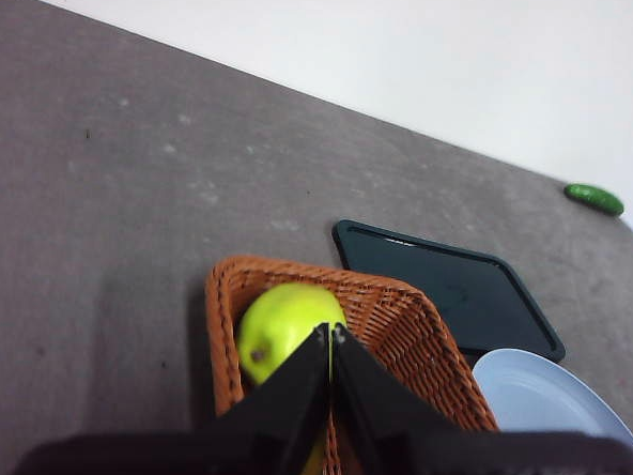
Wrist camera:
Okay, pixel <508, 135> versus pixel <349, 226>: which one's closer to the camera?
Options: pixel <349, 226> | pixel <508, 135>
pixel <349, 226>
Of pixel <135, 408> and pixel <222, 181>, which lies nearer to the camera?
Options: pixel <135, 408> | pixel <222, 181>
pixel <135, 408>
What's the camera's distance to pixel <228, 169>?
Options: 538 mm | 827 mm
538 mm
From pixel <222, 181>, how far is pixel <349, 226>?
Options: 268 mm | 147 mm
147 mm
